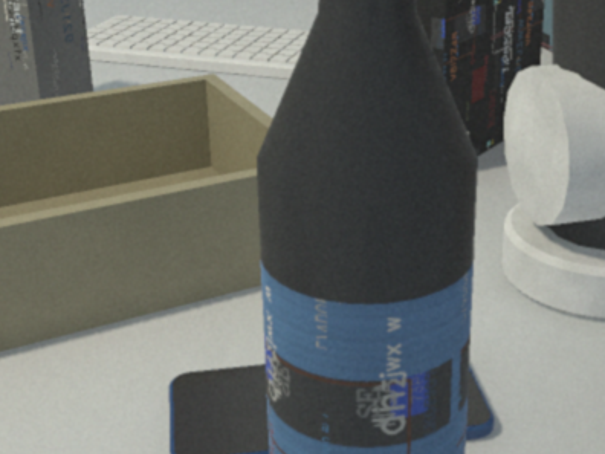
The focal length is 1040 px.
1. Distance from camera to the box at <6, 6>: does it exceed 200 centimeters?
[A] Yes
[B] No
B
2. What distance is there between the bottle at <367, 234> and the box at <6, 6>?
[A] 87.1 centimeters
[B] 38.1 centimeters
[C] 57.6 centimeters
C
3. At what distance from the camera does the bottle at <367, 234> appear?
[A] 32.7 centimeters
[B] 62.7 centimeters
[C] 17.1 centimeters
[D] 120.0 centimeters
A
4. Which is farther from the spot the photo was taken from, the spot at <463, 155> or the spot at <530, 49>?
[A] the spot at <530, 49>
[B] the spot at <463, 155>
A
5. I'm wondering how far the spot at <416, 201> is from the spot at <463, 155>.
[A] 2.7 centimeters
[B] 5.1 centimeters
A
